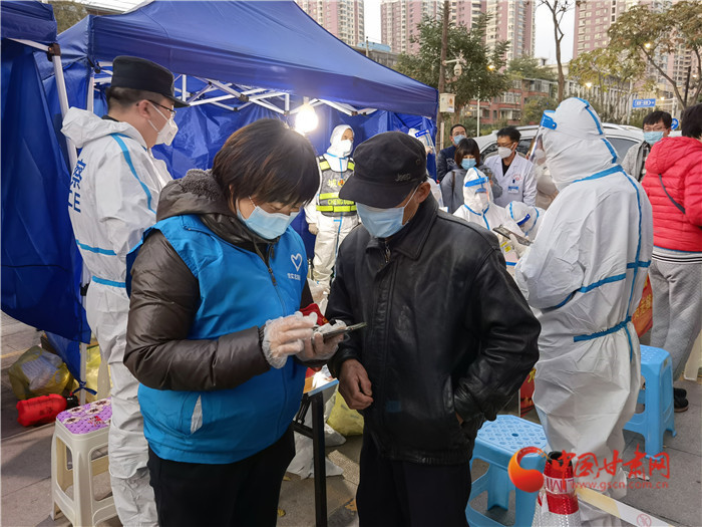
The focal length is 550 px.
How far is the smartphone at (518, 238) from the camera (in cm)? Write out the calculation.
Edges: (494, 227), (528, 246)
Real size across the line of sight: about 15.0 cm
Size in pixels = sqrt((528 - 494)^2 + (246 - 227)^2) = 39 px
Distance from the camera = focal length * real size / size in pixels = 550 * 15.0 / 39 = 211.5 cm
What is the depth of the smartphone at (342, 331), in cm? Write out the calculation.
Edges: (317, 332), (366, 324)
Real size across the line of sight: about 10.4 cm
Size in pixels = sqrt((366 - 317)^2 + (332 - 324)^2) = 50 px
Distance from the camera = focal length * real size / size in pixels = 550 * 10.4 / 50 = 114.4 cm
